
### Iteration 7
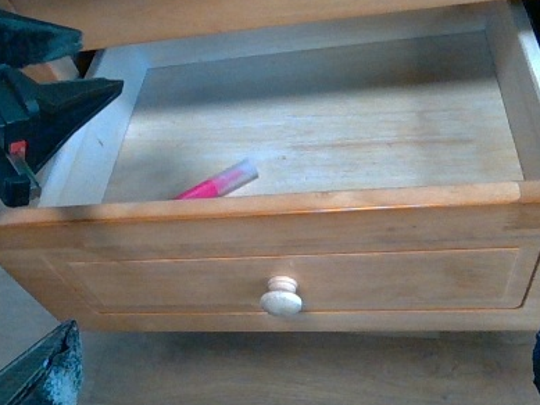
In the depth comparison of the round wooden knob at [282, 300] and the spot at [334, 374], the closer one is the round wooden knob at [282, 300].

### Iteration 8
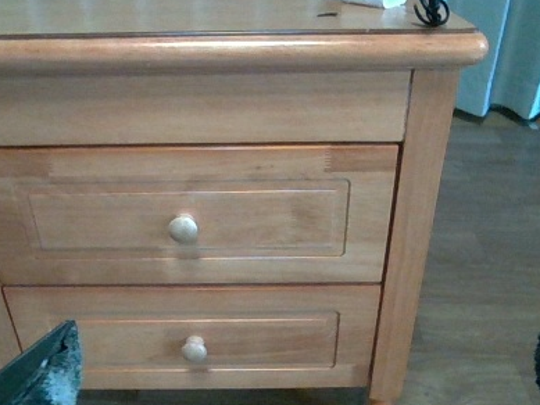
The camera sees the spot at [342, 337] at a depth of 0.569 metres.
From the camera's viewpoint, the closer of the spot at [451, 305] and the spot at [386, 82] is the spot at [386, 82].
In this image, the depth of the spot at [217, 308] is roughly 0.545 metres.
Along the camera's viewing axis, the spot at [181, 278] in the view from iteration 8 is 0.524 metres out.
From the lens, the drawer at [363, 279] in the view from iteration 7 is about 0.325 metres away.
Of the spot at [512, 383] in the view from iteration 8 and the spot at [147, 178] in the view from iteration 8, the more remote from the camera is the spot at [512, 383] in the view from iteration 8.
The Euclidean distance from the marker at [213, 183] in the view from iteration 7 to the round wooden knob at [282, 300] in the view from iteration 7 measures 0.152 metres.
